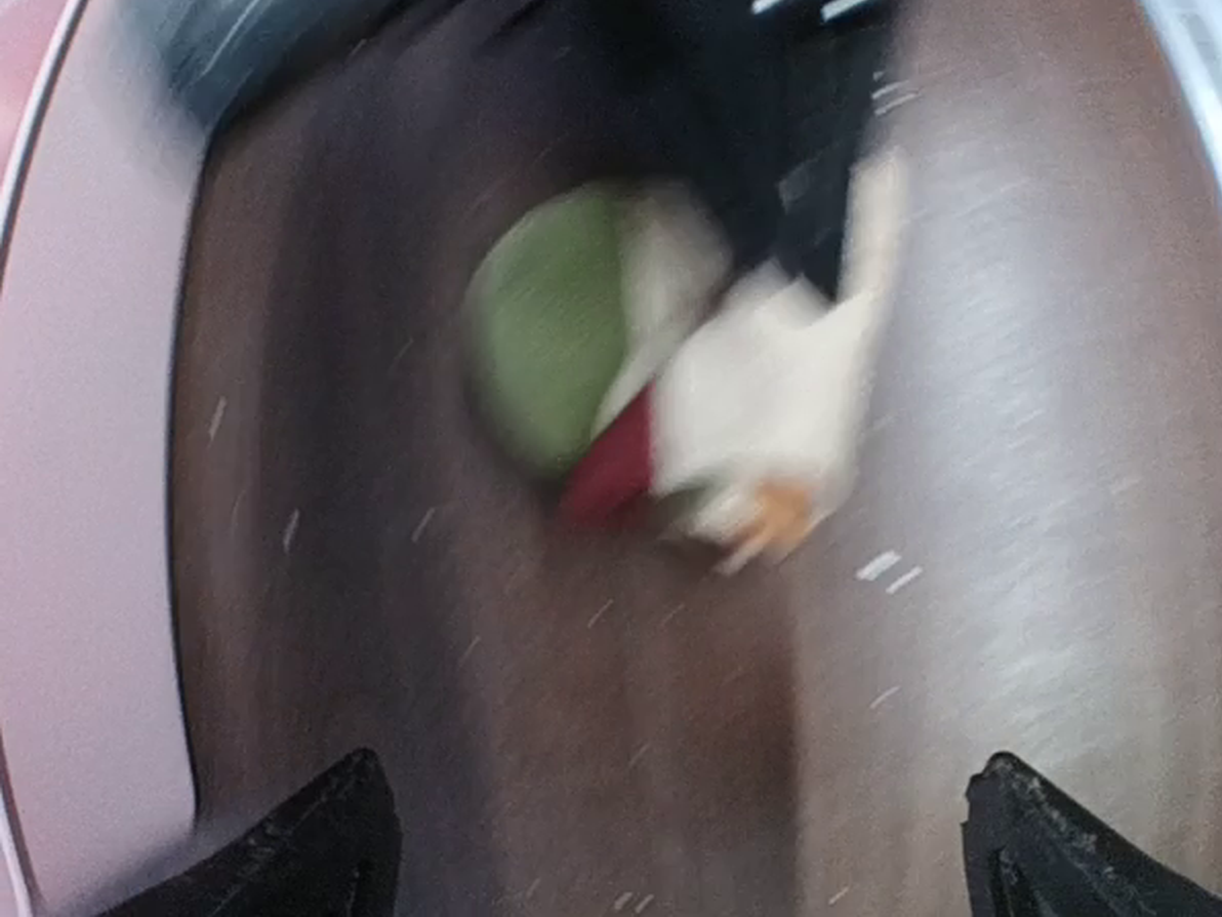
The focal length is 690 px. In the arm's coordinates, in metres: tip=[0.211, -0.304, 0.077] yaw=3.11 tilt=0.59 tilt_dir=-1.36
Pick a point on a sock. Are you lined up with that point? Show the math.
Sock: pixel (708, 388)
Going straight down, the gripper lands at: (727, 703)
Error right in the picture ≈ 0.000 m
Error up in the picture ≈ 0.068 m
Picture right, in the arm's axes = (cos(yaw), sin(yaw)) = (cos(3.11), sin(3.11)) = (-1.000, 0.032)
Picture up, in the arm's axes = (-sin(yaw), cos(yaw)) = (-0.032, -1.000)
Move = error right × picture right + error up × picture up = 0.000 × (-1.000, 0.032) + 0.068 × (-0.032, -1.000) = (-0.002, -0.068) m
Target = tip + move = (0.211, -0.304) + (-0.002, -0.068) = (0.209, -0.372) m
Length of the move = √((-0.002)² + (-0.068)²) = 0.068 m
Lined up (within 0.02 m)? 0.068 ≥ 0.02, so no
